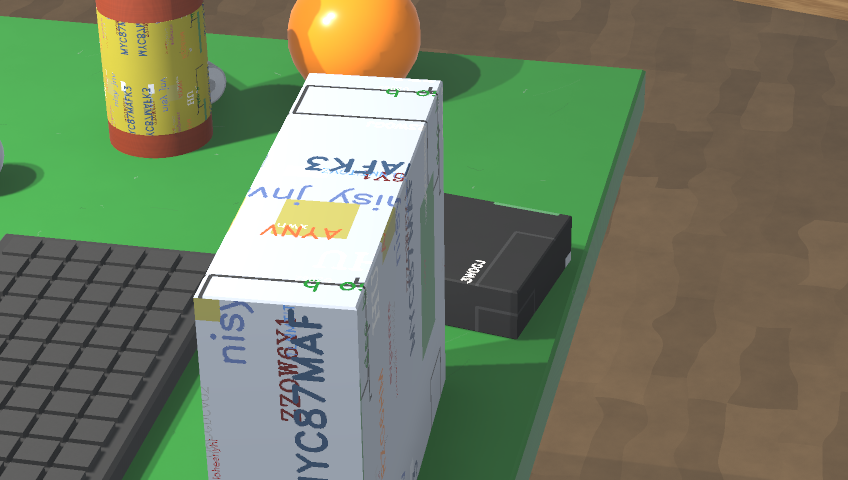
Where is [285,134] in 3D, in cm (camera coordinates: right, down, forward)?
(-5.8, -4.4, 82.1)

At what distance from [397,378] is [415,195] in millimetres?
76

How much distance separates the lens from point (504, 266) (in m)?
0.983

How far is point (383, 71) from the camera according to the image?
1.184 meters

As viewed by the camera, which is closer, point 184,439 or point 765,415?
point 184,439

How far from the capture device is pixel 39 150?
3.815ft

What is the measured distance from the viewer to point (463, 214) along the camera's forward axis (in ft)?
3.379

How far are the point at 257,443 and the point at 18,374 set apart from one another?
8.91 inches

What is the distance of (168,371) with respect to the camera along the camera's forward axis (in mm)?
931

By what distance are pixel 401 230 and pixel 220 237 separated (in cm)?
30.2

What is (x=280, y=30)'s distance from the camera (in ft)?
11.364

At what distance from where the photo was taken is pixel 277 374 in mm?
720

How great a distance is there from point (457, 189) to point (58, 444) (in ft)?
1.061

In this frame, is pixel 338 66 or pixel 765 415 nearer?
pixel 338 66

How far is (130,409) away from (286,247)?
19.8cm

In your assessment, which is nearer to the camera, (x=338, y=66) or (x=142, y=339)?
(x=142, y=339)

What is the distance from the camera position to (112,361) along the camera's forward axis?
934 mm

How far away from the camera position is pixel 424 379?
875mm

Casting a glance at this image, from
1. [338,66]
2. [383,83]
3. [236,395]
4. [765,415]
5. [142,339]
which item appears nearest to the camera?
[236,395]

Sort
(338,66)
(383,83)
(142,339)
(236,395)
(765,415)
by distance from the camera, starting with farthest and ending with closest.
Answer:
(765,415), (338,66), (142,339), (383,83), (236,395)

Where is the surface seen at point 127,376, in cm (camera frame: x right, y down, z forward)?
(-13.9, 6.4, 92.0)

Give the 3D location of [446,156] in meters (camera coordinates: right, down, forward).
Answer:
(0.013, -0.049, 1.149)

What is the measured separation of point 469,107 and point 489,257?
233mm
